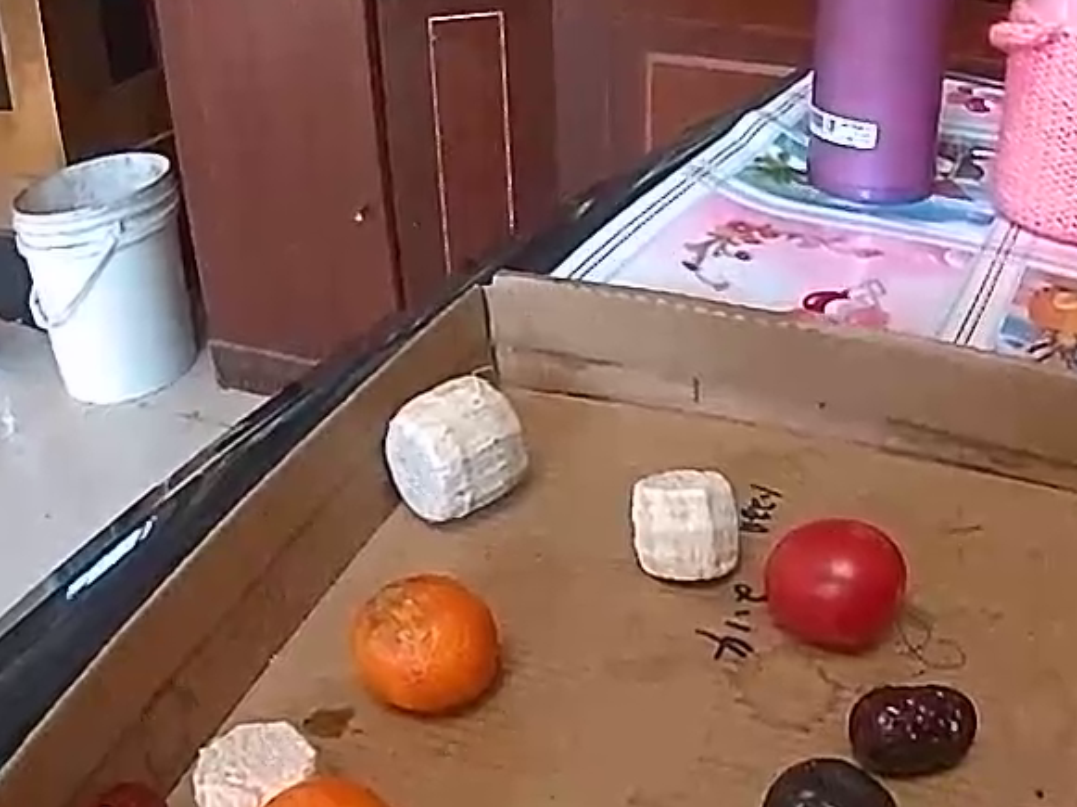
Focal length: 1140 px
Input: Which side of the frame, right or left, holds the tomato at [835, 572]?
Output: right
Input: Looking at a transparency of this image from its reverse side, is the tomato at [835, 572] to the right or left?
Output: left
